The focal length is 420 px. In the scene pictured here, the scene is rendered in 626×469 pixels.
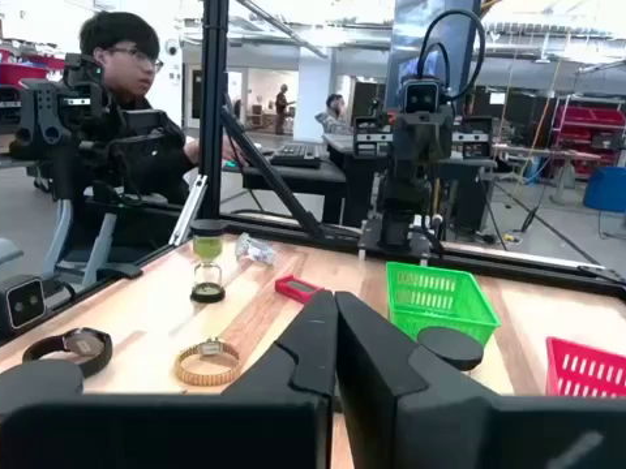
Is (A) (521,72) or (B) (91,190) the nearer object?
(B) (91,190)

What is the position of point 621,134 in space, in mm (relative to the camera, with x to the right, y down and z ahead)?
(2967, -961, 4189)

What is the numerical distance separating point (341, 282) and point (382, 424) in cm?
58.9

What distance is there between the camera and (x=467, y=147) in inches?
23.17

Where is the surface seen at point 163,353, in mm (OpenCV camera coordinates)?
(-152, 121, 423)

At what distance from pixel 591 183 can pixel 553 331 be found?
15.118ft

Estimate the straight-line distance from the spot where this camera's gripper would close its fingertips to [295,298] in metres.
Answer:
0.472

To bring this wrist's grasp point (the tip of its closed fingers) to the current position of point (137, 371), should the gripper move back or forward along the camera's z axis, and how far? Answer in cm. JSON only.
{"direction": "forward", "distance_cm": 28.1}

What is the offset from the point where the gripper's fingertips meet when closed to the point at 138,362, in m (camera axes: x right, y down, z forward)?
(-0.176, 0.106, 0.295)

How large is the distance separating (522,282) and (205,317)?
1.743ft

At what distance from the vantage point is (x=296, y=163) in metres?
1.331

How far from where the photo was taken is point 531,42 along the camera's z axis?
404.2 cm

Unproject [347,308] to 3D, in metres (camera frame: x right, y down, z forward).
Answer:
(0.007, 0.016, 0.093)

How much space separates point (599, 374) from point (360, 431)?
433 mm

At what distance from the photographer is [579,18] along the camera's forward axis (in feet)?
12.909

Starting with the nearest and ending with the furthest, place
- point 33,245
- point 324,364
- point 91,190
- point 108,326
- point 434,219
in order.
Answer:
point 324,364 < point 108,326 < point 434,219 < point 91,190 < point 33,245

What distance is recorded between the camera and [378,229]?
82.0 cm

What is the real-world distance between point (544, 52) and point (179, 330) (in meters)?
4.596

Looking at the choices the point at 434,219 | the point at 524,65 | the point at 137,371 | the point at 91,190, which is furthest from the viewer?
the point at 524,65

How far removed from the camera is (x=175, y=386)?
0.377 meters

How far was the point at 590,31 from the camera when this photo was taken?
3.958 m

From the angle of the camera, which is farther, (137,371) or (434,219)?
(434,219)

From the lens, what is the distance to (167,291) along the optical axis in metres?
0.559

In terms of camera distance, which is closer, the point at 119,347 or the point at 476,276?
the point at 119,347

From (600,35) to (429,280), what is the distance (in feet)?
15.001

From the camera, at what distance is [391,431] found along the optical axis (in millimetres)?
62

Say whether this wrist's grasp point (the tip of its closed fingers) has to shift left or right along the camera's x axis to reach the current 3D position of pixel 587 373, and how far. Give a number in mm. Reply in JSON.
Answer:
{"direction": "right", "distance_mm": 256}
